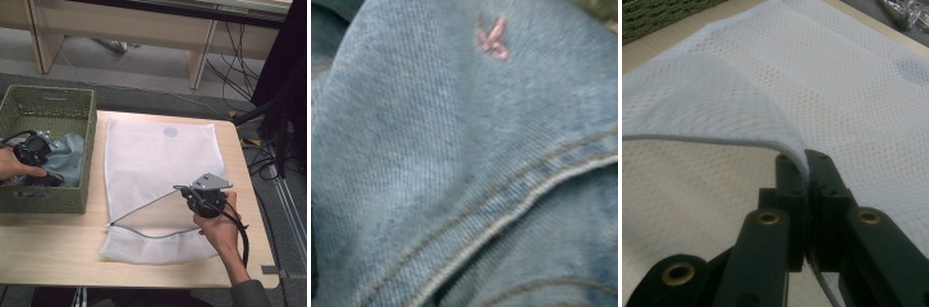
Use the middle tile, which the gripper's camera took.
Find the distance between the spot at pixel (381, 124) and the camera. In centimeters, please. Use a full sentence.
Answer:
The spot at pixel (381, 124) is at a depth of 9.8 centimeters.
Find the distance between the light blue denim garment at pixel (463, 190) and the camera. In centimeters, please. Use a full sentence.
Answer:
The light blue denim garment at pixel (463, 190) is at a depth of 9.0 centimeters.
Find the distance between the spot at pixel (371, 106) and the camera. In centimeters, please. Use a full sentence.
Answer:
The spot at pixel (371, 106) is at a depth of 9.8 centimeters.
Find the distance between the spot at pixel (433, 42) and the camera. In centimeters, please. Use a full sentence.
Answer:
The spot at pixel (433, 42) is at a depth of 9.8 centimeters.
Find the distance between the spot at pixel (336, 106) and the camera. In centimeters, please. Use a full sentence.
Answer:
The spot at pixel (336, 106) is at a depth of 9.8 centimeters.
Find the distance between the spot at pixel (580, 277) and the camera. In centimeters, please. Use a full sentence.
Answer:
The spot at pixel (580, 277) is at a depth of 8.2 centimeters.
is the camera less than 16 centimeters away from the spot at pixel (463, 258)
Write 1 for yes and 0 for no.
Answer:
1
